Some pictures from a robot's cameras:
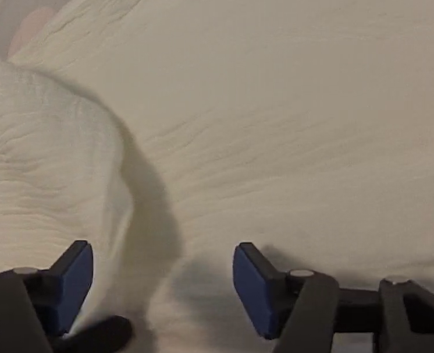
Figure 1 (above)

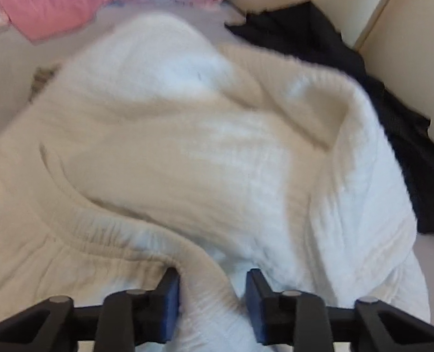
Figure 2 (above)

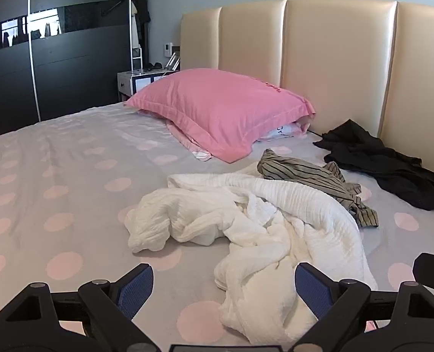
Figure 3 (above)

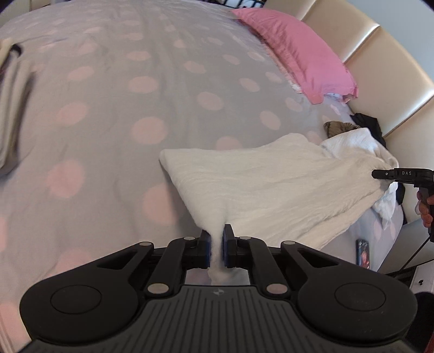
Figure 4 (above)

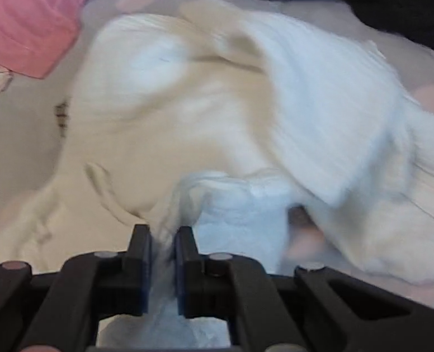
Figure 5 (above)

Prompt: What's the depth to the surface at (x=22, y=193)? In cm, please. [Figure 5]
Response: Estimated at 41.2 cm.

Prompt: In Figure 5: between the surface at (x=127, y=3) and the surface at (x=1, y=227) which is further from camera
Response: That would be the surface at (x=127, y=3).

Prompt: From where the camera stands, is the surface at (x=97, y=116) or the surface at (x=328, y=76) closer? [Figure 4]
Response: It looks like the surface at (x=97, y=116) is nearer.

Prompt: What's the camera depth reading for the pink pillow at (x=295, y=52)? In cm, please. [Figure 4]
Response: About 70.9 cm from the camera.

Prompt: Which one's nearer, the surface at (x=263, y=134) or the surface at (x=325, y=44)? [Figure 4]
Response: The surface at (x=263, y=134) is closer.

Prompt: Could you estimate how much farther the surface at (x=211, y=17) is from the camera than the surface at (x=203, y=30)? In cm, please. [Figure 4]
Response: 12.6 cm farther.

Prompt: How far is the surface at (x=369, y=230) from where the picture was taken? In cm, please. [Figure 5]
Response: Somewhere near 26.6 cm.

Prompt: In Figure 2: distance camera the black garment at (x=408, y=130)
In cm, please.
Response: Roughly 40.6 cm.

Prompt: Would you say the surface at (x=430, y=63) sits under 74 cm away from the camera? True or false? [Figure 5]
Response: true

